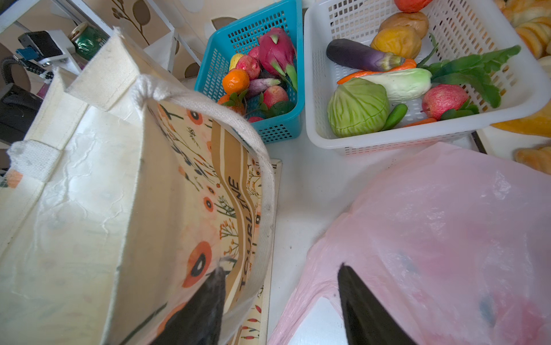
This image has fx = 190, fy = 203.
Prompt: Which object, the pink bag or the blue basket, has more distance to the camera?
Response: blue basket

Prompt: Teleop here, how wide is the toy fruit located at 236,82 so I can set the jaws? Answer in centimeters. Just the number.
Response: 6.1

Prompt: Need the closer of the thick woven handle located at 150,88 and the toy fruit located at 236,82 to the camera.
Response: thick woven handle

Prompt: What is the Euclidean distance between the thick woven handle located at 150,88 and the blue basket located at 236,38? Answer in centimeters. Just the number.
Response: 51.0

